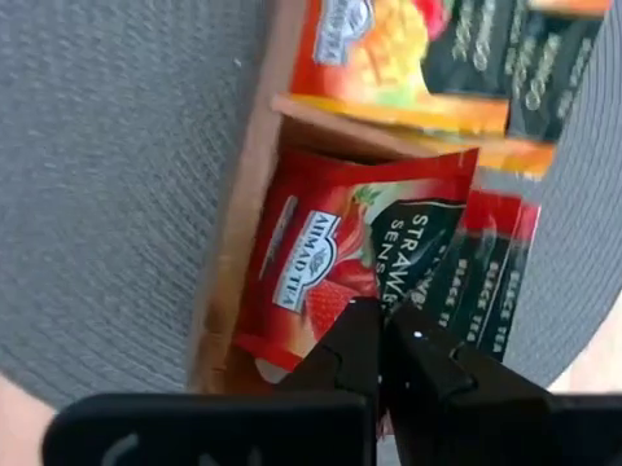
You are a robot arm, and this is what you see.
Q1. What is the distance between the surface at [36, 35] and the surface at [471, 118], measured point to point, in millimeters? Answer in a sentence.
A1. They're about 142 mm apart.

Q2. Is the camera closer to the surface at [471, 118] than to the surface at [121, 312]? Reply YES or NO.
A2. YES

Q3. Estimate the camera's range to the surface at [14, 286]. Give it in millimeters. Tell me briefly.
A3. Roughly 143 mm from the viewpoint.

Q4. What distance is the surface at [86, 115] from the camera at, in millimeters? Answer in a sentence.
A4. I'd say 147 mm.

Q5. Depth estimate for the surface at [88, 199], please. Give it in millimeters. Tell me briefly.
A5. 148 mm or so.

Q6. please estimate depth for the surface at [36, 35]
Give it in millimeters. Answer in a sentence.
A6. The surface at [36, 35] sits about 142 mm away.

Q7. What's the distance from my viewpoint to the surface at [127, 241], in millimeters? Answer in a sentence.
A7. The camera is 152 mm from the surface at [127, 241].

